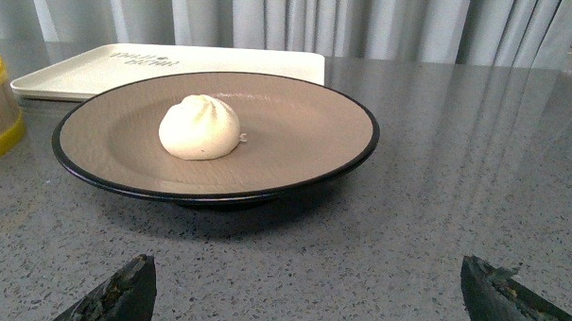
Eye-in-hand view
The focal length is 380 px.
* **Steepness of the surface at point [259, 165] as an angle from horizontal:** 2 degrees
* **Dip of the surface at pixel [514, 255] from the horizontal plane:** 0 degrees
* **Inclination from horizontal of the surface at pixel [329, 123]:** 30 degrees
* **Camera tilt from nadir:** 63 degrees
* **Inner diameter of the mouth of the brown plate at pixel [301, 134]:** 201 mm
